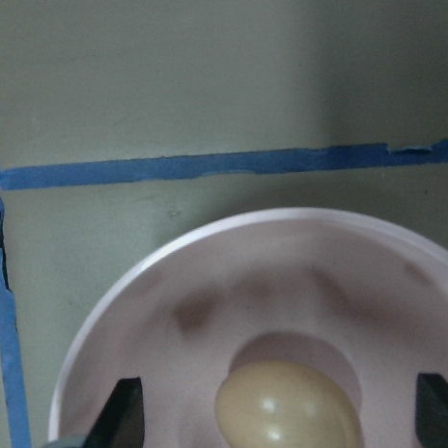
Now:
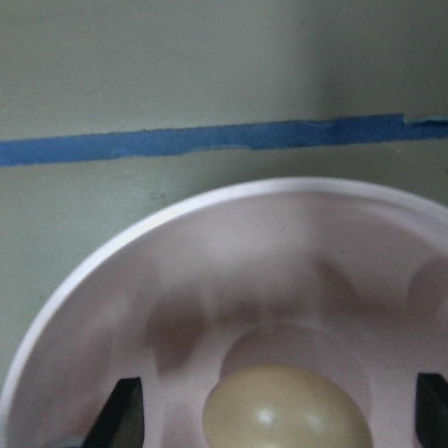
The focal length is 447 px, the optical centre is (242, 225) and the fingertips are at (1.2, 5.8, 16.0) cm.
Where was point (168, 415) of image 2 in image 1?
[184, 408]
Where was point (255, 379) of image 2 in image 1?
[258, 374]
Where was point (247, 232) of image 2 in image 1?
[253, 249]
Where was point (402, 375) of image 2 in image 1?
[387, 371]
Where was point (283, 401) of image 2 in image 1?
[283, 392]
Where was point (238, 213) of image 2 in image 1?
[246, 235]
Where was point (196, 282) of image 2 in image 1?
[208, 289]
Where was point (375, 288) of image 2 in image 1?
[363, 296]
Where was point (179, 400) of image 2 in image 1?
[193, 394]
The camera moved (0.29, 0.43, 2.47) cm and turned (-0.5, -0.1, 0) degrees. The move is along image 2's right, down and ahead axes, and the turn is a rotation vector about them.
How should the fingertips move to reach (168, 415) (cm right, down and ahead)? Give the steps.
Same point in image 1: (184, 408)
Lens distortion: small
Corrected for the turn = (184, 408) rotated by (0.5, 0.1, 0) degrees = (185, 403)
Shift in x = 185 - 168 = 17 px
Pixels from centre = 185 - 242 = -57 px
Depth = (focal length * move right - pixels from centre * move ahead) / shift = (447 * 0.29 - (-57) * 2.47) / 17 = (129.63 - (-140.79)) / 17 = 270.42 / 17 = 15.9 cm
Right of the camera = (x - centre x) * depth / focal length = (168 - 242) * 15.9 / 447 = -2.6 cm
Down from the camera = (y - centre y) * depth / focal length = (415 - 225) * 15.9 / 447 = 6.8 cm
Offset = (right, down, depth) - fingertips = (-2.6, 6.8, 15.9) - (1.2, 5.8, 16.0) = (-3.8, 1.0, -0.1) cm
Would closing now pinch that exact spot? maybe
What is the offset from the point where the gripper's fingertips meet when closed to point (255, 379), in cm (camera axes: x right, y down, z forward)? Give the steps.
Same point in image 1: (258, 374)
Lens distortion: small, but the shift is too small to rely on once the turn is undone
Estimated depth: about 14.9 cm
Right of the camera = (x - centre x) * depth / focal length = (255 - 242) * 14.9 / 447 = 0.4 cm
Down from the camera = (y - centre y) * depth / focal length = (379 - 225) * 14.9 / 447 = 5.1 cm
Offset = (right, down, depth) - fingertips = (0.4, 5.1, 14.9) - (1.2, 5.8, 16.0) = (-0.8, -0.7, -1.1) cm
Would closing now pinch that exact spot? yes
